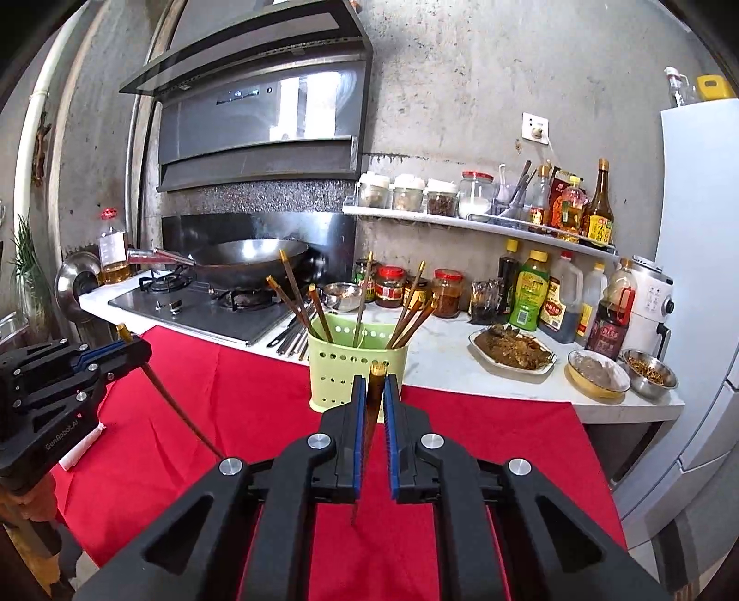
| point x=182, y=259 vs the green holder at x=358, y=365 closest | the green holder at x=358, y=365 |
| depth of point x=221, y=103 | 696 mm |
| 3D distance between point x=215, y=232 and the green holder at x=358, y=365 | 921 mm |
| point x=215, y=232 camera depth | 959 mm |
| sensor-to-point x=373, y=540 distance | 236 mm |
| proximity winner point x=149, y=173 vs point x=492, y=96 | point x=492, y=96 |
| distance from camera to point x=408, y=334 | 341 mm |
